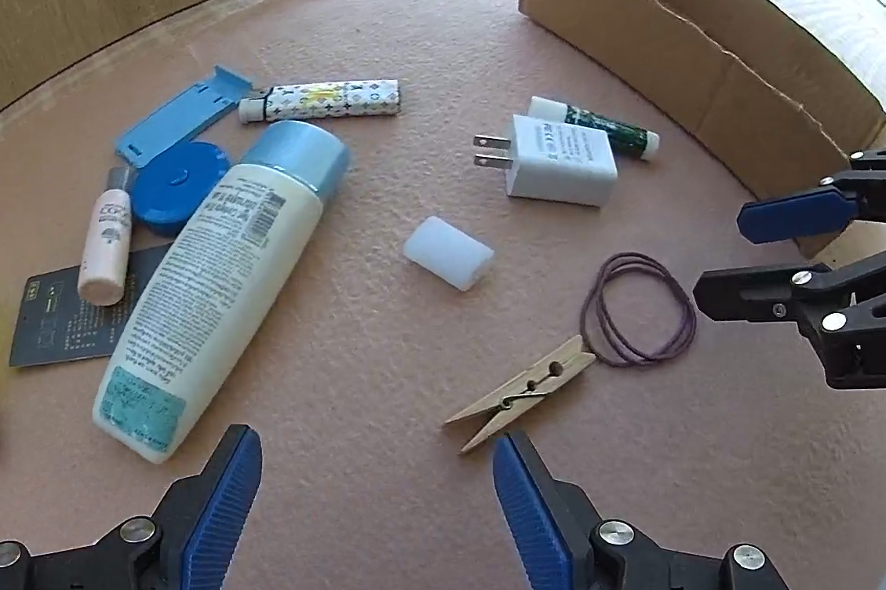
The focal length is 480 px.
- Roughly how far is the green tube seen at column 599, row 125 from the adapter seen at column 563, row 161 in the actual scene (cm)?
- 5.0 cm
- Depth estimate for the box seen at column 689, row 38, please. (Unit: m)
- 0.185 m
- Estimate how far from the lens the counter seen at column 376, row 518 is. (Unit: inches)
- 5.9 in
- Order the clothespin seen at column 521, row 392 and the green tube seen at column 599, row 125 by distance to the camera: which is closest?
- the clothespin
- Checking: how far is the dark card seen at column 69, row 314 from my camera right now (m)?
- 0.184 m
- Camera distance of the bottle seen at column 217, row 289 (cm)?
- 16.0 cm
